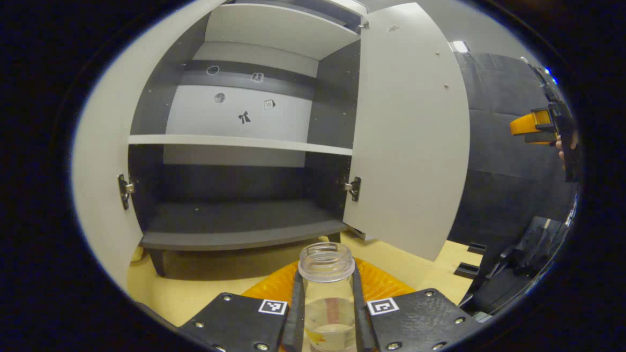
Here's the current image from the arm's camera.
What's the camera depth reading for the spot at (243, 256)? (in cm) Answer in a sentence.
The camera's distance to the spot at (243, 256) comes out to 41 centimetres.
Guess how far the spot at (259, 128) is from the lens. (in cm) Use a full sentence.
The spot at (259, 128) lies at roughly 54 centimetres from the camera.
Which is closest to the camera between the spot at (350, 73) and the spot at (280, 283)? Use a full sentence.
Of the spot at (350, 73) and the spot at (280, 283), the one in front from the camera's view is the spot at (280, 283).
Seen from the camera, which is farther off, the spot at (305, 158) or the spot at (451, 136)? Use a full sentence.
Between the spot at (305, 158) and the spot at (451, 136), the more distant from the lens is the spot at (305, 158).
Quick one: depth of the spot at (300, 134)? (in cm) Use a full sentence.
The spot at (300, 134) lies at roughly 63 centimetres from the camera.
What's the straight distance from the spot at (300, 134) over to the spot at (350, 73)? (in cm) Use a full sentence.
distance from the spot at (300, 134) to the spot at (350, 73) is roughly 31 centimetres
